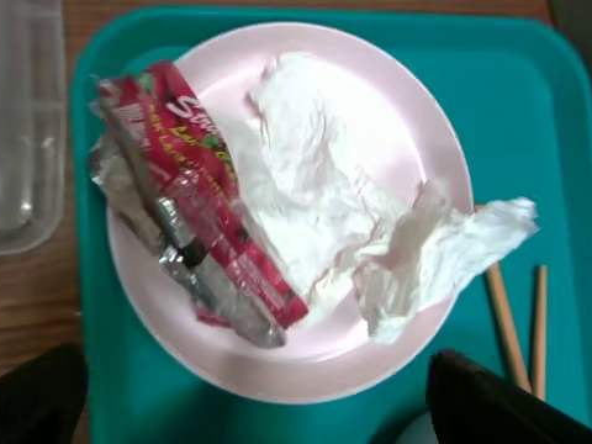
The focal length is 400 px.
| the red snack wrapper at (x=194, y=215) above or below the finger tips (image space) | Above |
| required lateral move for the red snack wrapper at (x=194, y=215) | Left |
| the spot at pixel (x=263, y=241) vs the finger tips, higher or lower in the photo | Higher |
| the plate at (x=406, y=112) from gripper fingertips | 6.8 inches |
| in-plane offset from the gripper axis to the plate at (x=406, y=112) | Right 3.2 inches; up 1.2 inches |
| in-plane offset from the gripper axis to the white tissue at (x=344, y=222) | Right 1.8 inches; down 0.9 inches |
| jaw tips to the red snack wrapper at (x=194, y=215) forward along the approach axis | 2.4 inches |
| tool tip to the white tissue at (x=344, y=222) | 5.3 inches |
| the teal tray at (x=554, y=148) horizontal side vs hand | Right |
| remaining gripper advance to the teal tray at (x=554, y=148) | 7.2 inches |
